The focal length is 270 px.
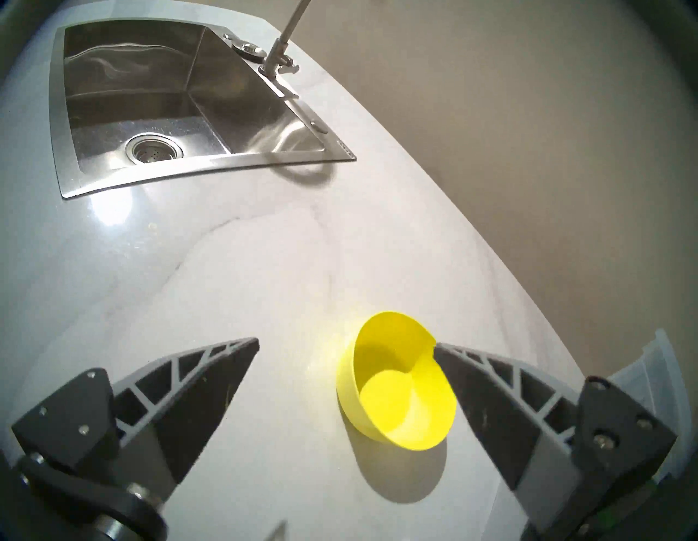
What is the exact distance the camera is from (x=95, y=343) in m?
0.147

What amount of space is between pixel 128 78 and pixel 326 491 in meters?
0.836

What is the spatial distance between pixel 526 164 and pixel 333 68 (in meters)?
0.791

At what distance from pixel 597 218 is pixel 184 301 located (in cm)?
103.0

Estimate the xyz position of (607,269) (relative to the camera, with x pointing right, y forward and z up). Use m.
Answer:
(0.831, 0.710, 0.001)

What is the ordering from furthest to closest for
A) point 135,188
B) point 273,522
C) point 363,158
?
point 363,158, point 135,188, point 273,522

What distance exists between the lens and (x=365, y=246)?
366 millimetres

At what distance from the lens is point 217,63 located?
519 mm

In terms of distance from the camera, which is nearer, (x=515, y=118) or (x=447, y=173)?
(x=515, y=118)

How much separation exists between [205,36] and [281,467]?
82.6 cm

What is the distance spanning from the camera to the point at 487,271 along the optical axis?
56.2 centimetres

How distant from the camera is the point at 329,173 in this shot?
0.419 meters

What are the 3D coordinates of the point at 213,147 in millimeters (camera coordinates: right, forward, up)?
(-303, 564, 275)

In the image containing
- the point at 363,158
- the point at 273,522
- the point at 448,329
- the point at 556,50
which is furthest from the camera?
the point at 556,50

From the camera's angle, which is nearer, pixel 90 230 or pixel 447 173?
pixel 90 230

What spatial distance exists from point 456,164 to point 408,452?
889 mm

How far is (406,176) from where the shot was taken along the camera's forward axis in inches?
23.33

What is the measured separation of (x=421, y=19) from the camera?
2.379 ft

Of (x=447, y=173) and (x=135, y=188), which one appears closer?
(x=135, y=188)

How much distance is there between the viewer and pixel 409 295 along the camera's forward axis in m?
0.361

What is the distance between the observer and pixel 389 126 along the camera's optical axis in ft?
3.089

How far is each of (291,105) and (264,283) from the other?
0.388 metres

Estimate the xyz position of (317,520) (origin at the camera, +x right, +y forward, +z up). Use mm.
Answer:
(-21, 161, -179)
